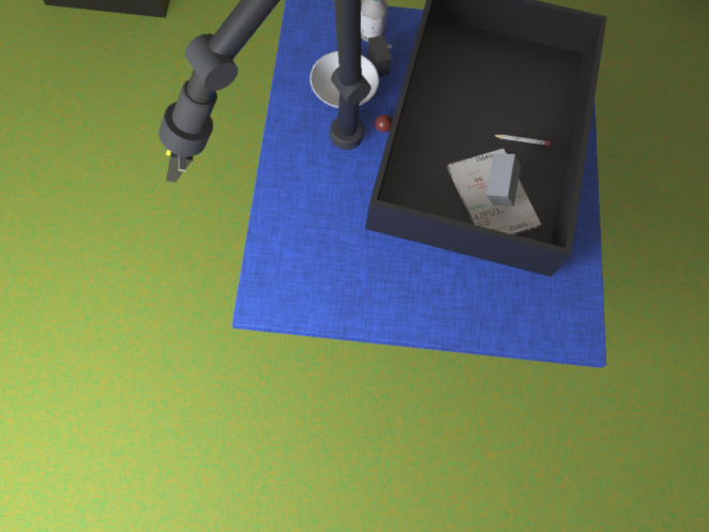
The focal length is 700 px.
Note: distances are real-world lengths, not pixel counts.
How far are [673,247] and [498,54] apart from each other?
0.935m

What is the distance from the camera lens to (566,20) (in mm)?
1606

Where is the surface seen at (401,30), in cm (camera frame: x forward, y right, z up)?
(168.4, 11.1, 56.4)

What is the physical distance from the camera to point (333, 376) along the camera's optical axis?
6.489 ft

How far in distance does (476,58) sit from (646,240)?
35.73 inches

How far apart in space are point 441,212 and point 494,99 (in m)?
0.323

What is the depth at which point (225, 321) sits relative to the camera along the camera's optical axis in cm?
201.7

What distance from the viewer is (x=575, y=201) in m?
1.404

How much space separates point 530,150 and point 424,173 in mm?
250

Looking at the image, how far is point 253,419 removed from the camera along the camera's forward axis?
192.2cm

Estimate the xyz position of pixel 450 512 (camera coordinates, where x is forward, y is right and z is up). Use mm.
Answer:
(1864, 251, -647)

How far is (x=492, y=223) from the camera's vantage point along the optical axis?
149.4 cm

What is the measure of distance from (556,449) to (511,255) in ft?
2.526

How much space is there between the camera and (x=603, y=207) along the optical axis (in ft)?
7.298

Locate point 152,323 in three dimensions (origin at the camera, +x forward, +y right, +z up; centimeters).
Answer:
(200.2, -57.6, -16.5)

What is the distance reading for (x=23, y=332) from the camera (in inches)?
77.60

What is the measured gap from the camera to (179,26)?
238.8 cm
